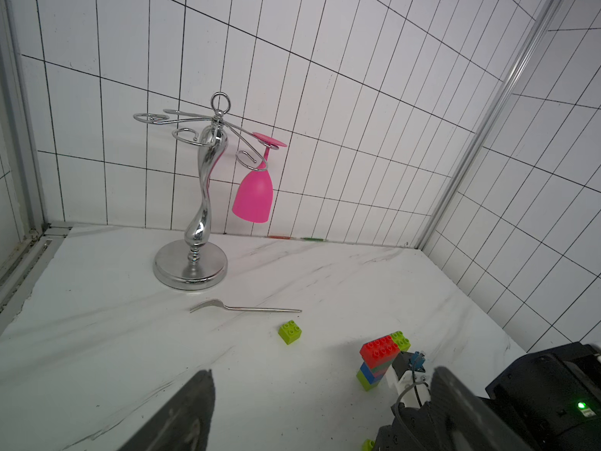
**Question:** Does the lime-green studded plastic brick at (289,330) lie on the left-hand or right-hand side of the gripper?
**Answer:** Left.

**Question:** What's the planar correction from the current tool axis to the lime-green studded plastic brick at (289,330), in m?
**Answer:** 0.050m to the left, 0.288m down.

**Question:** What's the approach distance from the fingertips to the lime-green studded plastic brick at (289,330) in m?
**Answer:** Roughly 0.295m.

